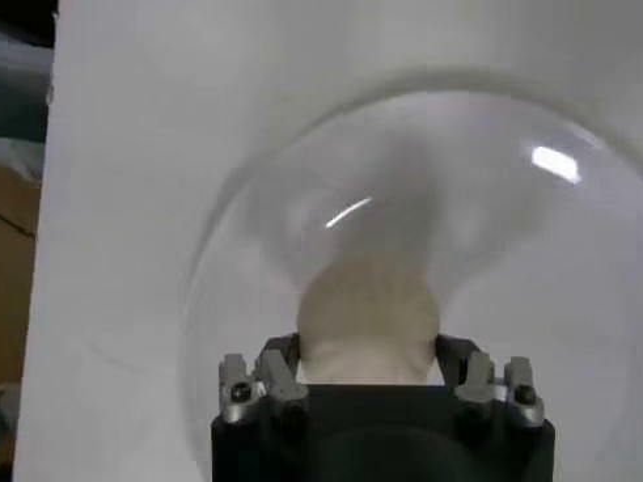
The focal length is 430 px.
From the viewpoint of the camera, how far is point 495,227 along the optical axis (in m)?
0.276

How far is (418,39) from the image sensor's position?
27.6cm

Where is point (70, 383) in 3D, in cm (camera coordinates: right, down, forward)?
(-16.7, 9.4, 29.3)

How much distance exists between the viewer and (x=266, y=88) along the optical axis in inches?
11.06

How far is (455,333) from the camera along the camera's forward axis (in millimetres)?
281

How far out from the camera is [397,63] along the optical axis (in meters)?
0.277

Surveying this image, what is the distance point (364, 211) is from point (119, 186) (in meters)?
0.160

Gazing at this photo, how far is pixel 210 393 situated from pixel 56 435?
107 mm

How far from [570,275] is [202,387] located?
257 mm

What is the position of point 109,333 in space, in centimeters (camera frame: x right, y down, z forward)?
(-14.0, 6.1, 29.1)

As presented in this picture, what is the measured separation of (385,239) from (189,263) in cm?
13.0

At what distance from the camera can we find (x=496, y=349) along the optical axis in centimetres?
28.1

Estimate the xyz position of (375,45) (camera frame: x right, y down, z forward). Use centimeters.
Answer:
(3.5, -12.8, 27.7)

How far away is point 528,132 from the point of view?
0.273m

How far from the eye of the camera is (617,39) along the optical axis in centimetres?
27.4

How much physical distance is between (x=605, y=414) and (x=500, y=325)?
98 millimetres

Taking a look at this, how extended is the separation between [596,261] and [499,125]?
0.370 ft

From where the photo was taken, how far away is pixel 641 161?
276 millimetres
